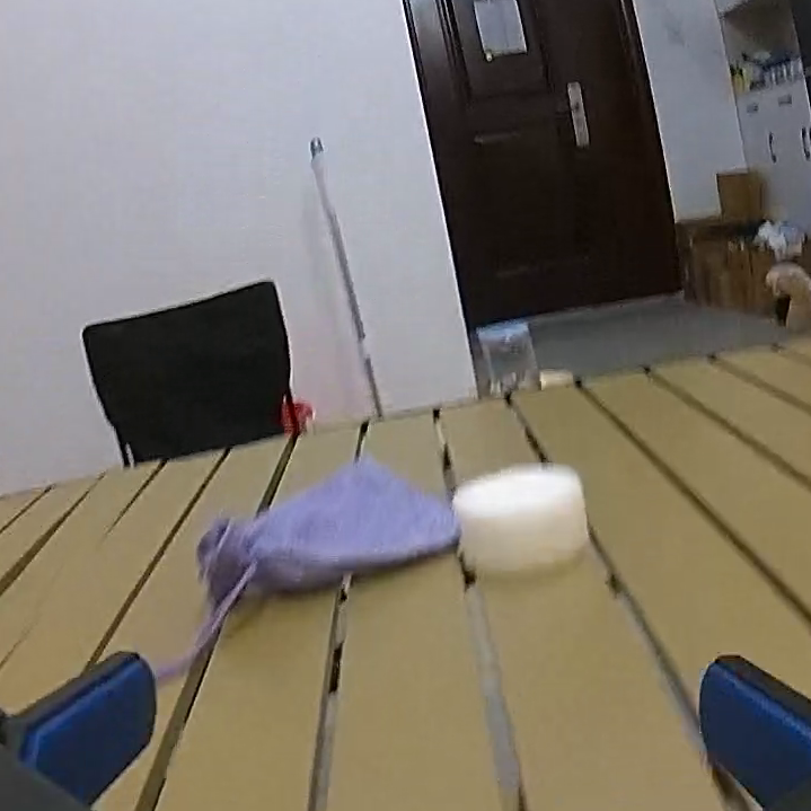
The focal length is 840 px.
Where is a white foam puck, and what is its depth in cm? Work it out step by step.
Pixel: (519, 518)
Edges: (461, 531), (585, 506)
Span in pixels = √((585 − 461)² + (531 − 506)²) = 126 px
Physical span ≈ 5.6 cm
Depth = focal length × physical span / span in pixels = 840 × 5.6 / 126 = 37.3 cm
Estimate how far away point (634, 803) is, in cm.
21.1
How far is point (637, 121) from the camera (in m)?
3.793
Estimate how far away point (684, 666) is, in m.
0.268
